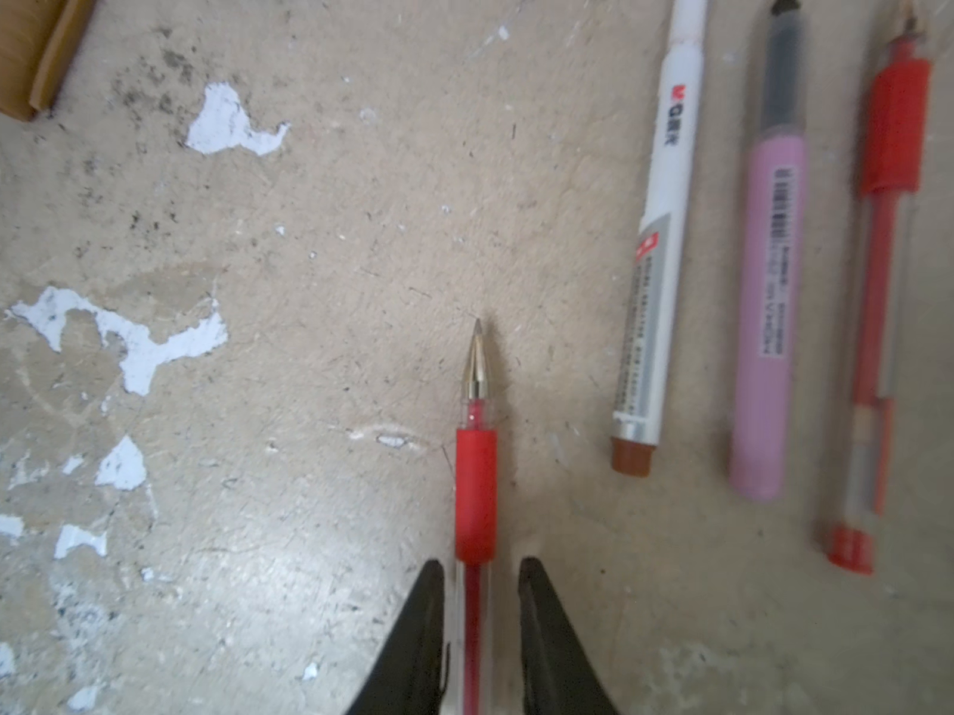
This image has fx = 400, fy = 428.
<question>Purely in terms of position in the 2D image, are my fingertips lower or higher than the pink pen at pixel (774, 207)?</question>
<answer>The fingertips are lower in the 2D image.</answer>
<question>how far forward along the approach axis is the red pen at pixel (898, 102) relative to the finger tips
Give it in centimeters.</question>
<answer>Roughly 5 cm ahead of the tips.</answer>
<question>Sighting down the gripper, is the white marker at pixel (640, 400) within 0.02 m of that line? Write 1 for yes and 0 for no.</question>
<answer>0</answer>
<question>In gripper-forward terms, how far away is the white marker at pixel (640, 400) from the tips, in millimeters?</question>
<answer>Around 18 mm forward.</answer>
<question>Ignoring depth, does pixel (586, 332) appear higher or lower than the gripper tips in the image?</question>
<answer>Pixel (586, 332) is higher in the image.</answer>
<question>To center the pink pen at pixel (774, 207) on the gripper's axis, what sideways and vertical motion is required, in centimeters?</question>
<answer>To center the pink pen at pixel (774, 207) on the tool axis, the gripper moves 7 cm right and 7 cm up.</answer>
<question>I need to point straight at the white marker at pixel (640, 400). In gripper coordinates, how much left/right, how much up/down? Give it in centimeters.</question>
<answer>Move the gripper 4 cm right and 4 cm up.</answer>
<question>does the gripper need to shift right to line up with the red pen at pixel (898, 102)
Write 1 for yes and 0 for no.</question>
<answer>1</answer>
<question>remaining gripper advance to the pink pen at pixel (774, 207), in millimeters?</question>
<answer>Roughly 38 mm.</answer>
